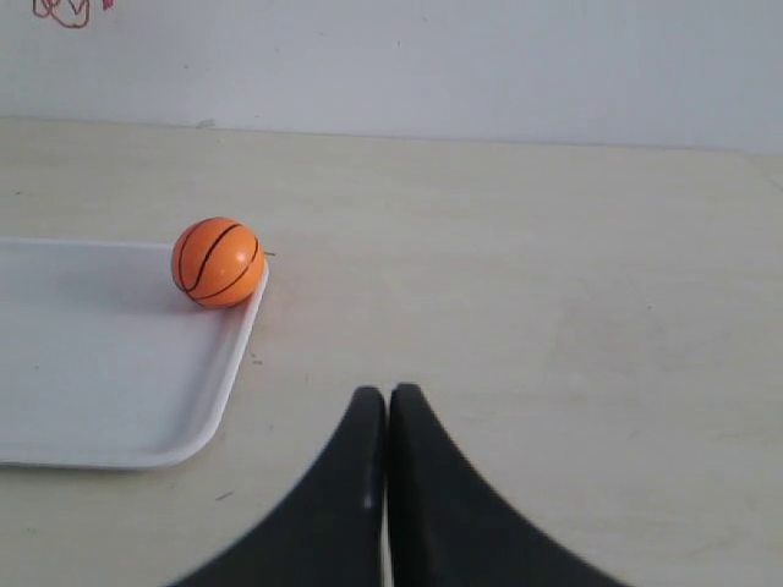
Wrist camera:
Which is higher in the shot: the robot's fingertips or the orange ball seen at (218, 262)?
the orange ball seen at (218, 262)
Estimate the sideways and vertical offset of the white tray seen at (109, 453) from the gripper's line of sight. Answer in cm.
14.5 cm to the left, then 13.1 cm down
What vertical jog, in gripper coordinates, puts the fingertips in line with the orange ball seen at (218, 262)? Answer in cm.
5.8 cm down
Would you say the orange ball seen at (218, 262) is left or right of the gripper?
left
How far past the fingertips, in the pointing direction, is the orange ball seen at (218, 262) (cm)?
26.0 cm
